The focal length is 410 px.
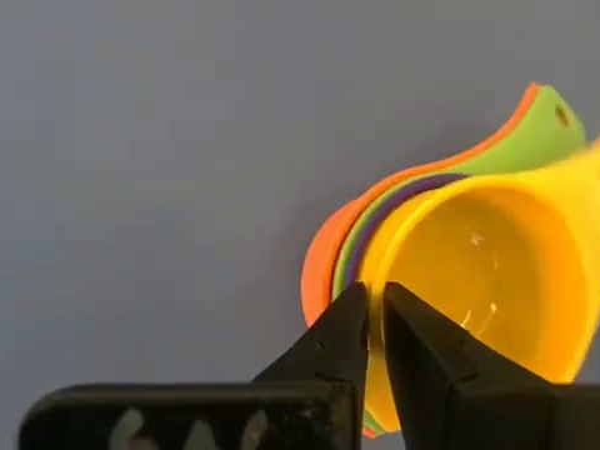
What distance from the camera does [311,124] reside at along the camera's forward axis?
0.535ft

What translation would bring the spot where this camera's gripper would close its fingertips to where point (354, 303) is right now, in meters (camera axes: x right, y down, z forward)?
(-0.009, -0.003, -0.020)

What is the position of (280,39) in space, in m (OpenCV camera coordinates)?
(-0.007, -0.074, 0.162)

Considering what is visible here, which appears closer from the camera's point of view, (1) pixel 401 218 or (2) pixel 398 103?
(1) pixel 401 218

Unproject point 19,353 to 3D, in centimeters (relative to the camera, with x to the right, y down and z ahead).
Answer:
(-9.1, 4.2, 13.9)

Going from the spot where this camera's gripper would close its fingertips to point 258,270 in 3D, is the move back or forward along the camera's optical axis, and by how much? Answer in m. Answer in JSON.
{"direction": "forward", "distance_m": 0.048}

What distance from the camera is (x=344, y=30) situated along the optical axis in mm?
168

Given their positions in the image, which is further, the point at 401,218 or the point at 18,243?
the point at 18,243

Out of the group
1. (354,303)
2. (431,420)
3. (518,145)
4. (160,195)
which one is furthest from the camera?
(160,195)

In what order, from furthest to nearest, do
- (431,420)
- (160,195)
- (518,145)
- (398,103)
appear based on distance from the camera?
(398,103)
(160,195)
(518,145)
(431,420)

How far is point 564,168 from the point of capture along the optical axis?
0.11 metres

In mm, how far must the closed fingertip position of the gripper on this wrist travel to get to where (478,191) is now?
42

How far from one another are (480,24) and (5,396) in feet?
0.78

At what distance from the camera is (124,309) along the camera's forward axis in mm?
146

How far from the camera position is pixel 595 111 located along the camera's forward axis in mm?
195

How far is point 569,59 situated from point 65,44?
0.22 m

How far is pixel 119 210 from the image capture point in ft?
0.48

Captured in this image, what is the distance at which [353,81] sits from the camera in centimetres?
16.8

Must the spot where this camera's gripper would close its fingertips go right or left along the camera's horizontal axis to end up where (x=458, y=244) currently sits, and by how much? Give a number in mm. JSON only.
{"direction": "right", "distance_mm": 30}

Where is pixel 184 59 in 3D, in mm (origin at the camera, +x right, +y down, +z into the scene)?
(-42, -61, 155)

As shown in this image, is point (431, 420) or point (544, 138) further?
point (544, 138)

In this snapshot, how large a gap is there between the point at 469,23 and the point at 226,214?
0.14 meters

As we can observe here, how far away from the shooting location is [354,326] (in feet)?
0.25

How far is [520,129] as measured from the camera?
132mm

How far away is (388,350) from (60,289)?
0.11m

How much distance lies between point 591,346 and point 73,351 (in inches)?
8.93

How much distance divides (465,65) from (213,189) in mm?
126
